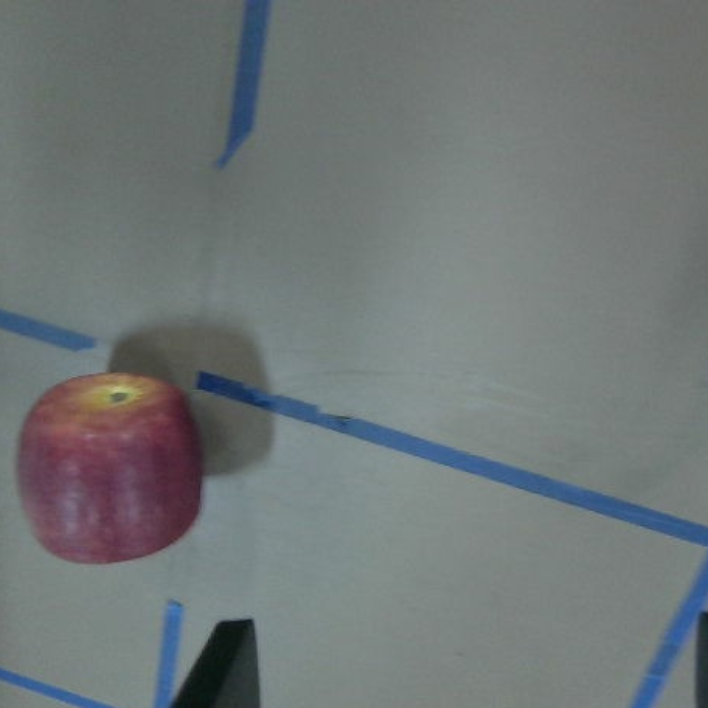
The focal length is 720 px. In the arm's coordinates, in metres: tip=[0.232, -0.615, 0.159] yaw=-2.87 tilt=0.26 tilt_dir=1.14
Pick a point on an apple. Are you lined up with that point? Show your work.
Apple: pixel (111, 451)
Going straight down, the gripper lands at: (510, 394)
Error right in the picture ≈ -0.153 m
Error up in the picture ≈ -0.010 m
Picture right, in the arm's axes = (cos(yaw), sin(yaw)) = (cos(-2.87), sin(-2.87)) = (-0.963, -0.268)
Picture up, in the arm's axes = (-sin(yaw), cos(yaw)) = (0.268, -0.963)
Move = error right × picture right + error up × picture up = -0.153 × (-0.963, -0.268) + (-0.010) × (0.268, -0.963) = (0.145, 0.051) m
New position = tip + move = (0.232, -0.615) + (0.145, 0.051) = (0.377, -0.564) m
Distance to move = √(0.145² + 0.051²) = 0.154 m
Lined up (within 0.02 m)? 0.154 ≥ 0.02, so no
